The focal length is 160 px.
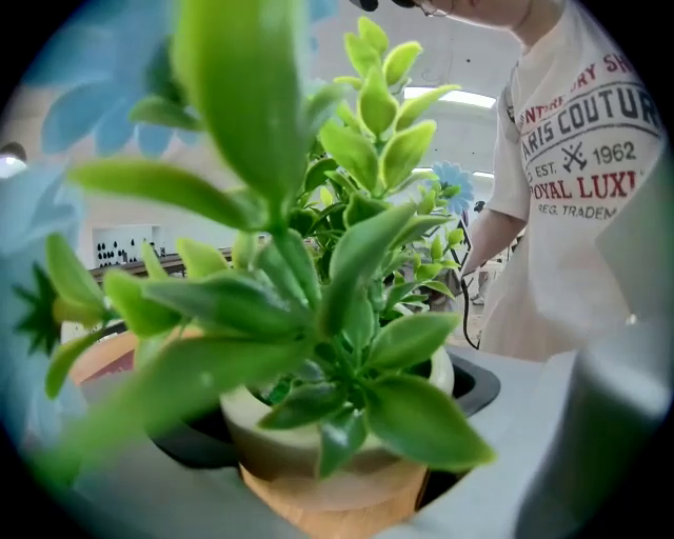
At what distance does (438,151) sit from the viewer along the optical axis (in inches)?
123.80

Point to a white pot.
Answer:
(276, 445)

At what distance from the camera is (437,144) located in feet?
10.019
